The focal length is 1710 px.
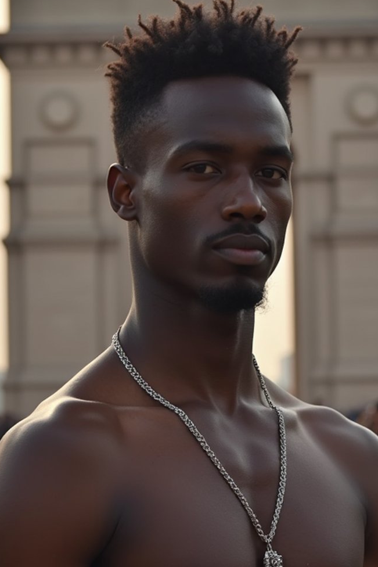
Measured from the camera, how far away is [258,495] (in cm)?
253

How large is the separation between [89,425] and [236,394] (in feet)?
1.10

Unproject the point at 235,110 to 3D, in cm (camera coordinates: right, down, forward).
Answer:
(7, -25, 250)

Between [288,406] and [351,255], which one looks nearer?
[288,406]

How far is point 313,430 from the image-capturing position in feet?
9.16

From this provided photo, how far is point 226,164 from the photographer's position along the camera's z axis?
2484 millimetres

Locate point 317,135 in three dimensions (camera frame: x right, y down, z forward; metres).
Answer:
(2.68, -3.08, 35.41)

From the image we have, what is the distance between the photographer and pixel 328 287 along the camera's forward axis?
114ft

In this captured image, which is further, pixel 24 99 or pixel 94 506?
pixel 24 99

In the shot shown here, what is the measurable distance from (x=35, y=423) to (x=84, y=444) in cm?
7

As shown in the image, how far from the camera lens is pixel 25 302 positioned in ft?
113

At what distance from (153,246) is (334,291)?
3213 cm

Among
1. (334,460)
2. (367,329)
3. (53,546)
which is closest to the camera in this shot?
(53,546)

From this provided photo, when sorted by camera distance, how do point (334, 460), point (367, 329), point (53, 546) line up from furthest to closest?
point (367, 329) → point (334, 460) → point (53, 546)

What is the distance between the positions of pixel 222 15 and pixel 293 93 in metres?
33.5

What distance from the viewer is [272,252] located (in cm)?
249

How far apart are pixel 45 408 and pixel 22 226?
32745 millimetres

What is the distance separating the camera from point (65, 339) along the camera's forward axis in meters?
34.4

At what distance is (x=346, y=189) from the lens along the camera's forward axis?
3508 cm

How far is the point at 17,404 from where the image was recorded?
112ft

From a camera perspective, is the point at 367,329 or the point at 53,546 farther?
the point at 367,329

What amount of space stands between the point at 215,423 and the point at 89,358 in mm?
31624

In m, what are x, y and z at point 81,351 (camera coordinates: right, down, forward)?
(-2.18, 1.38, 34.51)
